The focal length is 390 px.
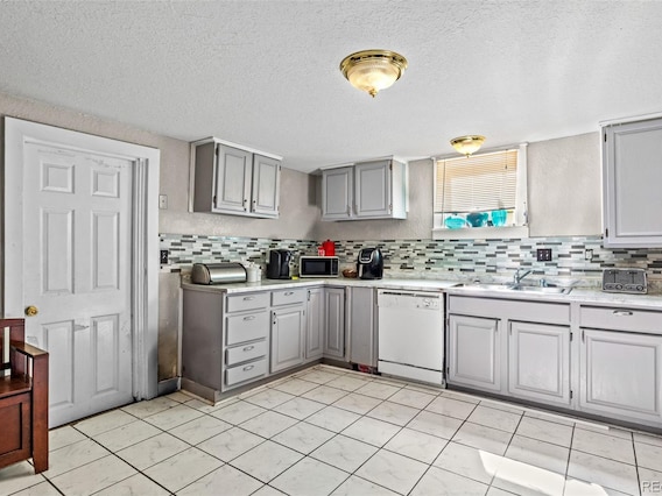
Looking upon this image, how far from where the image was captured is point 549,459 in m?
2.19

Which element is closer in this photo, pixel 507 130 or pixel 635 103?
pixel 635 103

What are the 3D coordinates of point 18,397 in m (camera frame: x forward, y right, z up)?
(2.10, -1.65, -0.79)

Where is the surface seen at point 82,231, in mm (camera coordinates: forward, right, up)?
(2902, -1823, 125)

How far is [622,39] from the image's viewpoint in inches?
68.8

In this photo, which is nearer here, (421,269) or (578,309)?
(578,309)

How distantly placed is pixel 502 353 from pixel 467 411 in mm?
536

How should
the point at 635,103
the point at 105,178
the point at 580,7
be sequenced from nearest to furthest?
the point at 580,7 → the point at 635,103 → the point at 105,178

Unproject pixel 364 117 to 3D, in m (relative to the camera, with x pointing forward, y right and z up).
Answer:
(2.87, 0.25, 0.98)

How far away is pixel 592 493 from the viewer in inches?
73.8

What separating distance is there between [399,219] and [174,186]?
233 cm

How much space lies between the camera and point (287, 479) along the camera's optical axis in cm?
204

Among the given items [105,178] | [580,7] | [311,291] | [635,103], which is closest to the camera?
[580,7]

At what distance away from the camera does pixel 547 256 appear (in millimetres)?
3379

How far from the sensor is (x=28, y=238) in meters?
2.63

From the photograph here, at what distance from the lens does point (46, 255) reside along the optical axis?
2.73 m

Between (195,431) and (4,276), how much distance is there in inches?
61.3

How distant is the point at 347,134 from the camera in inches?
130

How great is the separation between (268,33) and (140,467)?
2.37m

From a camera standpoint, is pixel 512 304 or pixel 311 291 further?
pixel 311 291

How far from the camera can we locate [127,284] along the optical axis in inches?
125

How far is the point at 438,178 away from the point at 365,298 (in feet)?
4.89

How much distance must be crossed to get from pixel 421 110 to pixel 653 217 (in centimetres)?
182
